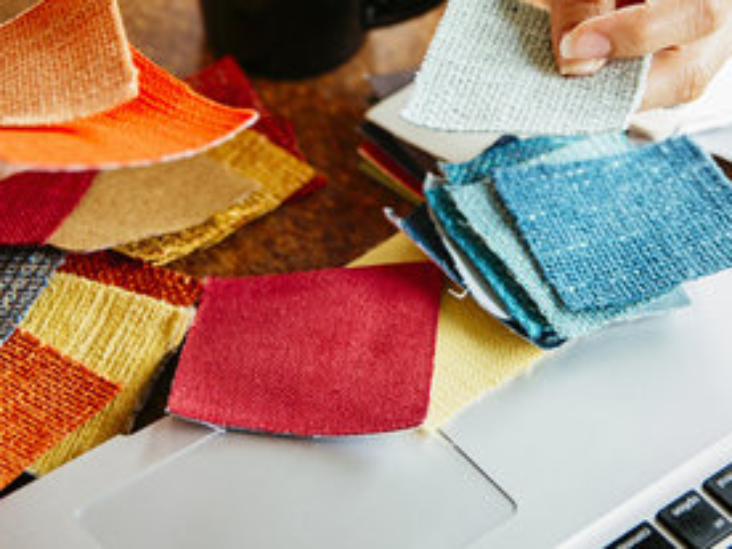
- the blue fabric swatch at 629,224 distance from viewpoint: 18 inches
